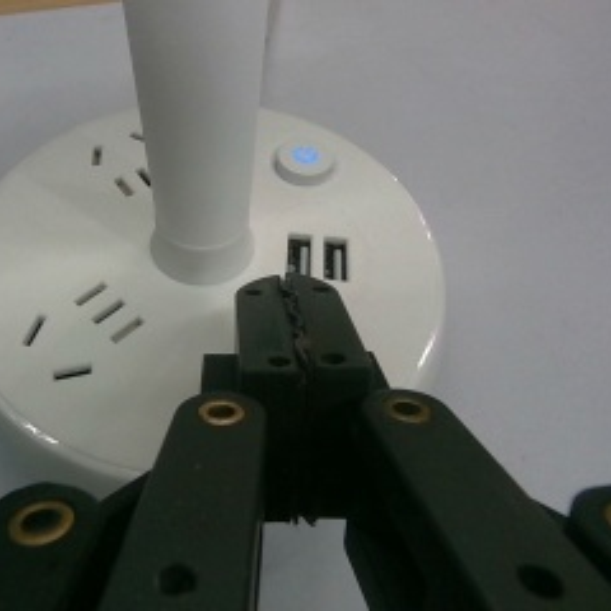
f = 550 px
Planning a pinch grasp on the button: how wide is it? (Unit: inches)
Something like 0.6 in.
How far does the button lie from the point of view of this shot? (Unit: inches)
It's 5.6 in away.
